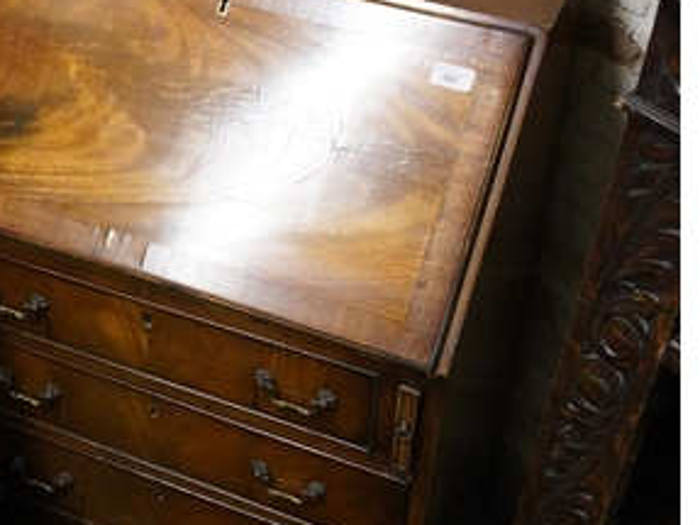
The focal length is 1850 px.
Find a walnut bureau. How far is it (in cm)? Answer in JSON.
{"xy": [245, 238], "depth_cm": 215.6}
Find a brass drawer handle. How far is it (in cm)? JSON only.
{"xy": [289, 404], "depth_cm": 221.9}
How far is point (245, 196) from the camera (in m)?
2.171
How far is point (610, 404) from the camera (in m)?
1.963
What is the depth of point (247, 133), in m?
2.196
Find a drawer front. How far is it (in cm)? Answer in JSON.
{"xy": [189, 440], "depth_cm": 236.2}
